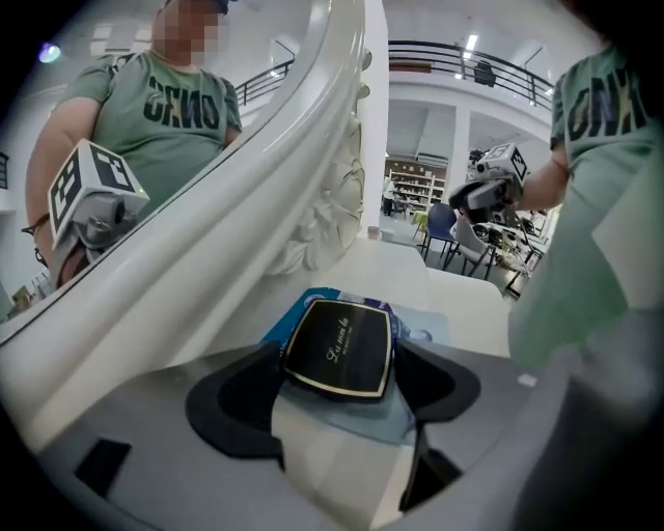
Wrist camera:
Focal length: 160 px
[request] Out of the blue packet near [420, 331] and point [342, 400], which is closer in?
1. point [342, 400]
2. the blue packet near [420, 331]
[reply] 1. point [342, 400]
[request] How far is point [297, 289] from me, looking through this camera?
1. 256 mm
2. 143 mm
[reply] 2. 143 mm
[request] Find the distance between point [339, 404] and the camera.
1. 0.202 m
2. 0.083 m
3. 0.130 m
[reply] 2. 0.083 m
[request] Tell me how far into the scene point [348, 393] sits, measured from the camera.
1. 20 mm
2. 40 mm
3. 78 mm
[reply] 3. 78 mm
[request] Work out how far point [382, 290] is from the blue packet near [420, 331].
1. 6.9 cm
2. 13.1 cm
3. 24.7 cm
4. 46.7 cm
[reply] 1. 6.9 cm
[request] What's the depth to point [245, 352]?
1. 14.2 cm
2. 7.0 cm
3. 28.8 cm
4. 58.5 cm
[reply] 2. 7.0 cm
